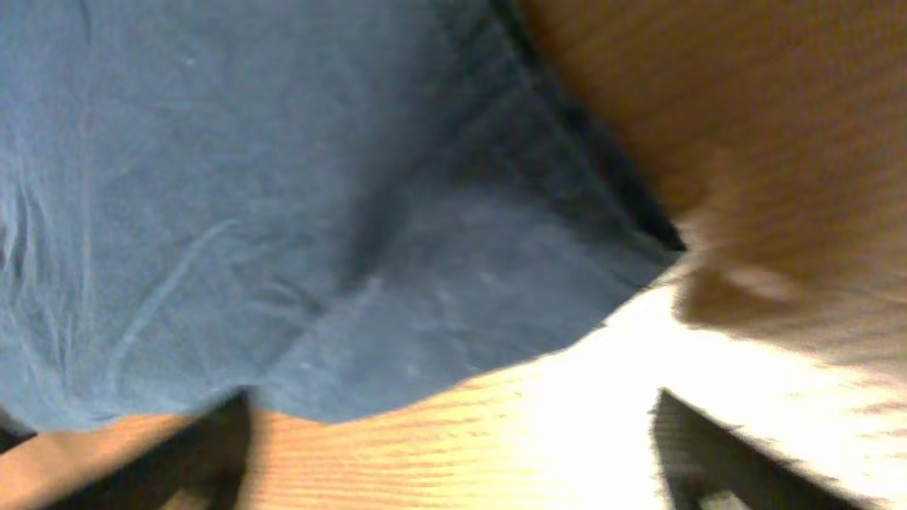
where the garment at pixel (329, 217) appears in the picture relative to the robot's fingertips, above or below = above
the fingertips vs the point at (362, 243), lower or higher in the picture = lower
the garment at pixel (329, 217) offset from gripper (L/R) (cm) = left 4.0
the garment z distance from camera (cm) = 15.2
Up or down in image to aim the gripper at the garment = up
